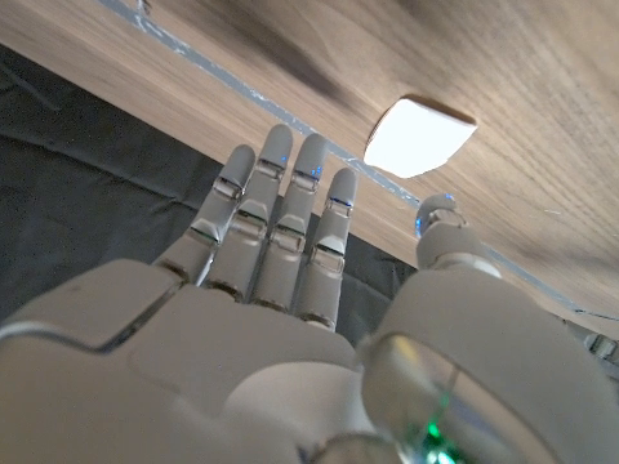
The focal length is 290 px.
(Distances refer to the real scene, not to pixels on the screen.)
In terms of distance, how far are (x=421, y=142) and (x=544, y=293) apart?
1.212 feet

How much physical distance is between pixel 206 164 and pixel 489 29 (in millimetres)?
460

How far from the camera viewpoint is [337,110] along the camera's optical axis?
0.197 meters

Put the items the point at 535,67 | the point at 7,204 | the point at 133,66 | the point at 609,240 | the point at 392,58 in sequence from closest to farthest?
1. the point at 535,67
2. the point at 392,58
3. the point at 609,240
4. the point at 133,66
5. the point at 7,204

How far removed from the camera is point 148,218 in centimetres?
45.9

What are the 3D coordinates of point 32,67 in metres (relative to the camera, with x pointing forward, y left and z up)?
(0.388, 0.396, 0.217)

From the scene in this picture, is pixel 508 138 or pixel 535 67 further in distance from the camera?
pixel 508 138

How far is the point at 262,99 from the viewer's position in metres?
0.222

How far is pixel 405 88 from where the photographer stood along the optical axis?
15.6cm

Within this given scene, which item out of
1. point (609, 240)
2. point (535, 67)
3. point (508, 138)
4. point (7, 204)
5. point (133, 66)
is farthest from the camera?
point (7, 204)

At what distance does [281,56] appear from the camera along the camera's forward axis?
0.167m

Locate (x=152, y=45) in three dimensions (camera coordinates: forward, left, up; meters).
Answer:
(0.209, 0.117, 0.128)

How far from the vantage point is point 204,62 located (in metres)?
0.203

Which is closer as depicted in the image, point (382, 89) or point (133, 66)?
point (382, 89)

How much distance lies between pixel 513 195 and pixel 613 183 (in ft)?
0.168

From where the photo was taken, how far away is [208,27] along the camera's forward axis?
16.8cm

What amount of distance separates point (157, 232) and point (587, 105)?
0.502 meters

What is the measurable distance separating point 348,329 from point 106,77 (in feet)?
1.838

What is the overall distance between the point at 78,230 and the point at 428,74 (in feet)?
1.636

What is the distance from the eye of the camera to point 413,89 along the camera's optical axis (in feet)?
0.508

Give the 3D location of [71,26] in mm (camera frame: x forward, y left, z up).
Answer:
(228, 197, 157)

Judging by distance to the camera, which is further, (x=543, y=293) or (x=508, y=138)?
(x=543, y=293)

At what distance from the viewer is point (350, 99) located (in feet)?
0.597
